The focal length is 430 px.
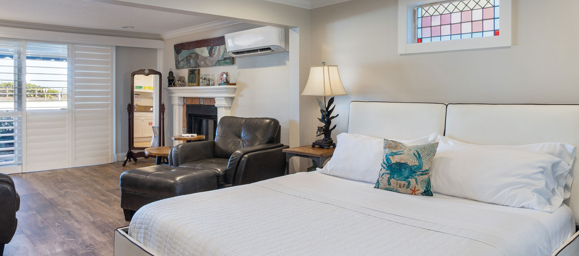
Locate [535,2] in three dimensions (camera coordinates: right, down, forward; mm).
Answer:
(1707, -871, 2870)

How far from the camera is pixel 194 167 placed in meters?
4.21

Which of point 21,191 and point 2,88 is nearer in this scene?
point 21,191

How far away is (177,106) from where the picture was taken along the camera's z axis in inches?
271

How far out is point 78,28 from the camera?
21.8 ft

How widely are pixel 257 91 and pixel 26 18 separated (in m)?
3.26

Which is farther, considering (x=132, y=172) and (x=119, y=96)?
(x=119, y=96)

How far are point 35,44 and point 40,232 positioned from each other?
383cm

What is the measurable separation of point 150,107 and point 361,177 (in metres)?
5.06

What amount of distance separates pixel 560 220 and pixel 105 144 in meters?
6.59

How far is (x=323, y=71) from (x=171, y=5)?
140 cm

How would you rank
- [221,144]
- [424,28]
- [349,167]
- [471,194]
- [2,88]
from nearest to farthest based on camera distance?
[471,194], [349,167], [424,28], [221,144], [2,88]

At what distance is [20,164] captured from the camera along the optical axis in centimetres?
634

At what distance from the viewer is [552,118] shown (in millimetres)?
2573

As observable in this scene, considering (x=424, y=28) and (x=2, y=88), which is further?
(x=2, y=88)

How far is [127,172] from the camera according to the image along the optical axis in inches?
150

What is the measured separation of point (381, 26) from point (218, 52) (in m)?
2.76

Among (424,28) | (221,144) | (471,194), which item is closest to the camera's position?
(471,194)

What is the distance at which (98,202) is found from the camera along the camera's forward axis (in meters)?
4.54

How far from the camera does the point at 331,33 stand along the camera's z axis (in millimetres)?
4318

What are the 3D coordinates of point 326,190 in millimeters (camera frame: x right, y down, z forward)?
(238, 402, 2706)

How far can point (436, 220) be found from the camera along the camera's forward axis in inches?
79.5

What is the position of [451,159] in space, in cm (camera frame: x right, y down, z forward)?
(102, 20, 260)
